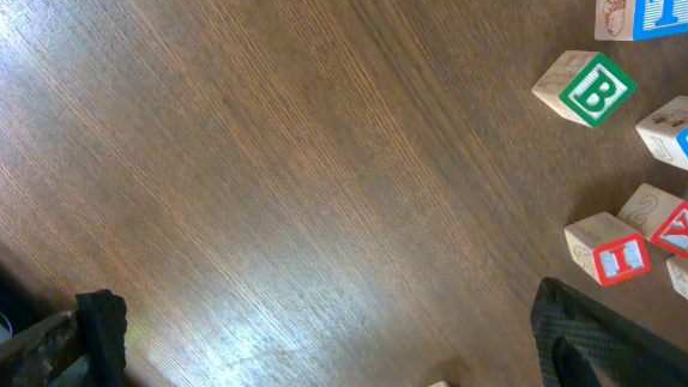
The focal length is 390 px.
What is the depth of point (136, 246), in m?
0.286
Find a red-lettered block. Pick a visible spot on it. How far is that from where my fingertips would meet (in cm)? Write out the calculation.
Where the fingertips would meet: pixel (313, 310), depth ≈ 9.5 cm
Red-lettered block: pixel (656, 212), depth ≈ 24.0 cm
Forward = object depth − fingertip depth = 24.0 − 9.5 = 14.5 cm
Right of the fingertips ≈ 21.2 cm
Down from the fingertips ≈ -0.9 cm
Distance = √(forward² + right² + down²) = √(14.5² + 21.2² + (-0.9)²) = 25.7 cm
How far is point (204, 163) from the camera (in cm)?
26.4
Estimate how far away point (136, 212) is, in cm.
27.7
